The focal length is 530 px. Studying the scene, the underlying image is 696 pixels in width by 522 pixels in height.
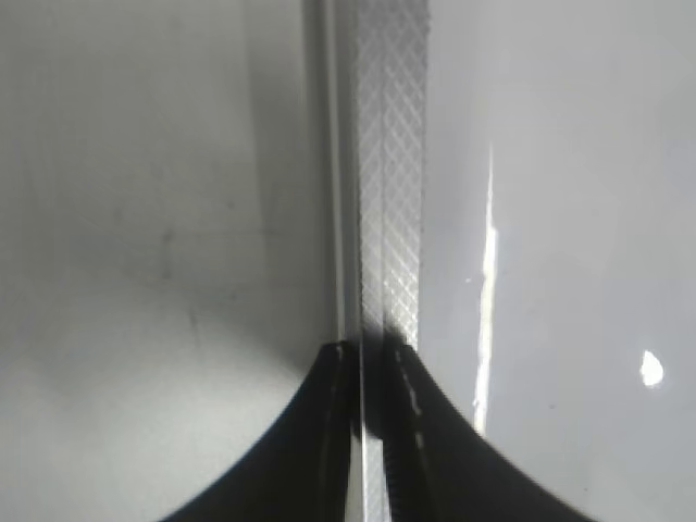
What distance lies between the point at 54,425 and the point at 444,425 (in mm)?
77

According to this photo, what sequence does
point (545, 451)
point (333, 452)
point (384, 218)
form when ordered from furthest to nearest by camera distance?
point (545, 451), point (384, 218), point (333, 452)

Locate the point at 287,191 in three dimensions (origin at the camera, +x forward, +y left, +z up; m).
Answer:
(0.105, 0.012, 0.010)

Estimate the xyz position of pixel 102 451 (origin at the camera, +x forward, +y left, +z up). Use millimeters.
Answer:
(113, 51, -44)

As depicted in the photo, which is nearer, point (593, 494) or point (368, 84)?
point (368, 84)

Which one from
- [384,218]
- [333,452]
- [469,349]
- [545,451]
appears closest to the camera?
[333,452]

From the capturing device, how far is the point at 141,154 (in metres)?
0.09

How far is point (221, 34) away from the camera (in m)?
0.09

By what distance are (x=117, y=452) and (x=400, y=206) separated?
0.258ft

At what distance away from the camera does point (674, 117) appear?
0.419 feet

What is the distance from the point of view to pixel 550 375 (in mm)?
142

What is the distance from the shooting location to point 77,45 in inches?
3.40

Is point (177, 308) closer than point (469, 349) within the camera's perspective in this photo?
Yes

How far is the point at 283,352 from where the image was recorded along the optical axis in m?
0.12

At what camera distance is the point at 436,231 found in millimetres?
117

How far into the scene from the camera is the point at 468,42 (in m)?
0.11

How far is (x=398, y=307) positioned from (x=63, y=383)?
0.07 metres

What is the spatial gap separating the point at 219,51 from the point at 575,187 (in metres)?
0.08

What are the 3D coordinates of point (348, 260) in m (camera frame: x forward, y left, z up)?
(0.112, 0.000, -0.004)

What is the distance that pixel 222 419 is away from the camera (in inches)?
4.70

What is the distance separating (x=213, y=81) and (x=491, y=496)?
3.05 inches

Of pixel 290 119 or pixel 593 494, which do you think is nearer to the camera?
pixel 290 119

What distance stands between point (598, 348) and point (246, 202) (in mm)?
102
